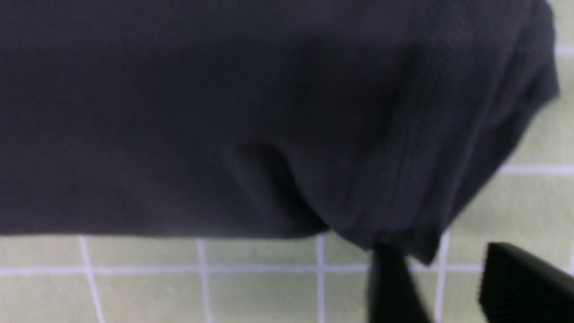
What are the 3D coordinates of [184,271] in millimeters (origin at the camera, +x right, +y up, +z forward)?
(-43, -40, 158)

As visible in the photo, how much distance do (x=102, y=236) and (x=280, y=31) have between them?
10.3 centimetres

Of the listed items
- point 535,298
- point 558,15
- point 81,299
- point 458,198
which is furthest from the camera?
point 81,299

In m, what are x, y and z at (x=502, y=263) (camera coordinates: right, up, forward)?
(0.049, -0.022, 0.097)

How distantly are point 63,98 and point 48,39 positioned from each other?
0.060ft

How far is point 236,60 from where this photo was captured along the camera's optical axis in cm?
12.6

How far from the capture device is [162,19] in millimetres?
123

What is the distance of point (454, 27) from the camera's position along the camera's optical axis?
0.117 meters

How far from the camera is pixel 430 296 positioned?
6.05 inches

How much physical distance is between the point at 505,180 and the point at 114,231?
140 millimetres

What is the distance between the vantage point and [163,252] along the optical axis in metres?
0.156

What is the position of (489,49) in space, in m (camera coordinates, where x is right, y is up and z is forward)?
(0.056, 0.034, 0.117)

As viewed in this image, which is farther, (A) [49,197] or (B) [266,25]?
(A) [49,197]

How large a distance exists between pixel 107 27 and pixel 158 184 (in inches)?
2.08

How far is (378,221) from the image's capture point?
0.141 metres

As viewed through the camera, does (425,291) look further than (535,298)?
Yes

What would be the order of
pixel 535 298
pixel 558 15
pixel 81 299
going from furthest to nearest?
pixel 81 299 → pixel 558 15 → pixel 535 298

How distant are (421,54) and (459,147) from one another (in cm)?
3.2

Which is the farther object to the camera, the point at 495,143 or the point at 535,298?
the point at 495,143

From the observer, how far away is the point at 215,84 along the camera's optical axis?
0.129 meters

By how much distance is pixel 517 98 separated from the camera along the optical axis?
12.3 centimetres

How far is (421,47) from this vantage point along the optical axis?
120 mm

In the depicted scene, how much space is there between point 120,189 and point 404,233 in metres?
0.102
